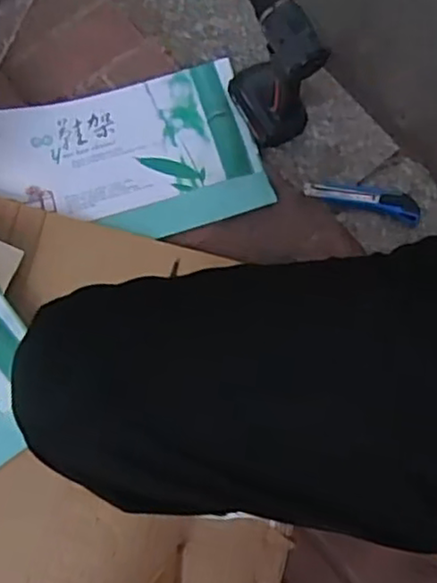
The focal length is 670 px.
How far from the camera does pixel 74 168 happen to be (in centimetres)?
97.6

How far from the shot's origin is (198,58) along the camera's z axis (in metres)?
1.02

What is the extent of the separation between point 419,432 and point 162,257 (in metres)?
0.55

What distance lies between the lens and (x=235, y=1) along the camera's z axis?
40.55 inches

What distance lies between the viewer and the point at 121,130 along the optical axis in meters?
0.99

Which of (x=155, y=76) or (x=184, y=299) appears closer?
(x=184, y=299)

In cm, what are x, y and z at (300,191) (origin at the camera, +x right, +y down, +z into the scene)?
(11.9, -14.6, 98.2)

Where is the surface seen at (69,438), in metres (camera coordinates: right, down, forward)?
(-0.098, 0.096, 0.442)

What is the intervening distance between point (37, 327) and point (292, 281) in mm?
187

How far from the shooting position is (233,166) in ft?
3.23

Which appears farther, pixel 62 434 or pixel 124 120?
pixel 124 120

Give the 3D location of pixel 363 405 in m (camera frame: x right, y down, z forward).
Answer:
(0.093, 0.073, 0.441)

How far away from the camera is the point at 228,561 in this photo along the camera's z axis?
876 millimetres

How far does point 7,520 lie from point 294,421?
57.4 cm

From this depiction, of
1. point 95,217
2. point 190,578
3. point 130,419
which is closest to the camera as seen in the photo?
point 130,419

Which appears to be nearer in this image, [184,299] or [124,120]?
[184,299]

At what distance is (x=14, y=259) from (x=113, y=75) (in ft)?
1.10

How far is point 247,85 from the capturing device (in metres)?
0.96

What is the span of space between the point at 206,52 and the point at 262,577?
2.457ft

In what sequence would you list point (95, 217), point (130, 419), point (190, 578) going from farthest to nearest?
point (95, 217) > point (190, 578) > point (130, 419)

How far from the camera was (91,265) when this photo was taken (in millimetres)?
927

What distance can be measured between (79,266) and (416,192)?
1.620 feet

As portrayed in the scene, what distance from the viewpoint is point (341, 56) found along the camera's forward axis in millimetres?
1086
